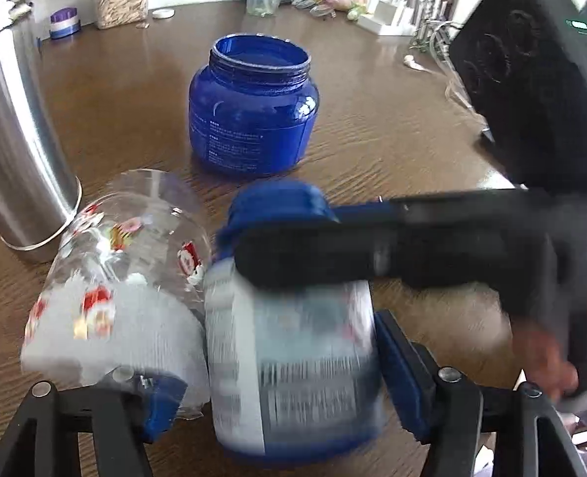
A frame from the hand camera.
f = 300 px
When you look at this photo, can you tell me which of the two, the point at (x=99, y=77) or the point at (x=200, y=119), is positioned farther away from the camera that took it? The point at (x=99, y=77)
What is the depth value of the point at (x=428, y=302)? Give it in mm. 179 millimeters
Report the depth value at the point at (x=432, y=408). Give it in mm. 63 millimeters
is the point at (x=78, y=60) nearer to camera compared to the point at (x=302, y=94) No
